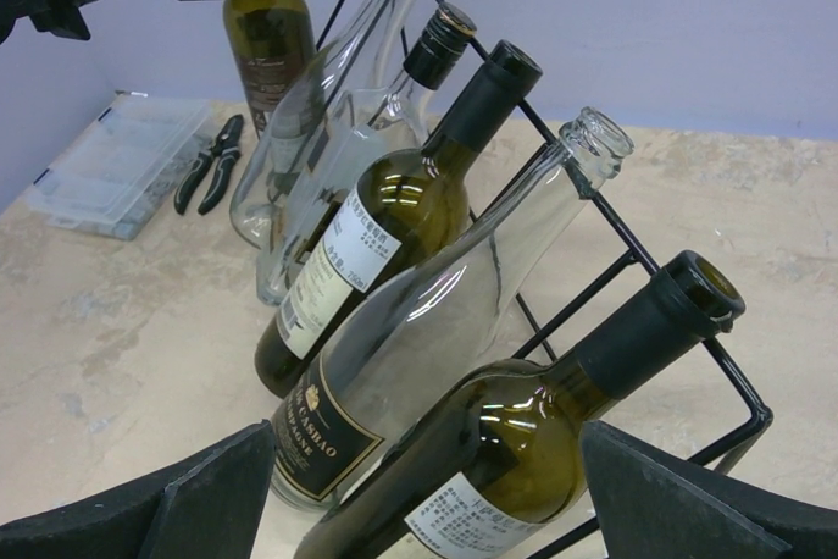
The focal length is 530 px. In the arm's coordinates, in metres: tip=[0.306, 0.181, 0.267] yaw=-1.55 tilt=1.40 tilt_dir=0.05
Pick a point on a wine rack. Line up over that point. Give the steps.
Wine rack: pixel (728, 448)
Spot straight below the gripper: (465, 523)
Error right in the picture: about 0.099 m
Error up in the picture: about 0.009 m
Picture right, in the arm's axes = (cos(yaw), sin(yaw)) = (cos(-1.55), sin(-1.55)) = (0.021, -1.000)
Picture up, in the arm's axes = (-sin(yaw), cos(yaw)) = (1.000, 0.021)
Move = error right * picture right + error up * picture up = 0.099 * (0.021, -1.000) + 0.009 * (1.000, 0.021) = (0.011, -0.099) m
Target = tip + move = (0.306, 0.181) + (0.011, -0.099) = (0.317, 0.082) m
Distance to move = sqrt(0.011^2 + (-0.099)^2) = 0.100 m
Lined up before moving (within 0.02 m)? 0.100 >= 0.02, so no
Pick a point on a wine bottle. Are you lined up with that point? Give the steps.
Wine bottle: pixel (401, 216)
Spot straight below the gripper: (465, 523)
Error right in the picture: about -0.026 m
Error up in the picture: about 0.169 m
Picture right, in the arm's axes = (cos(yaw), sin(yaw)) = (cos(-1.55), sin(-1.55)) = (0.021, -1.000)
Picture up, in the arm's axes = (-sin(yaw), cos(yaw)) = (1.000, 0.021)
Move = error right * picture right + error up * picture up = -0.026 * (0.021, -1.000) + 0.169 * (1.000, 0.021) = (0.168, 0.030) m
Target = tip + move = (0.306, 0.181) + (0.168, 0.030) = (0.474, 0.211) m
Distance to move = sqrt(0.168^2 + 0.030^2) = 0.171 m
Lined up (within 0.02 m)? 0.171 >= 0.02, so no
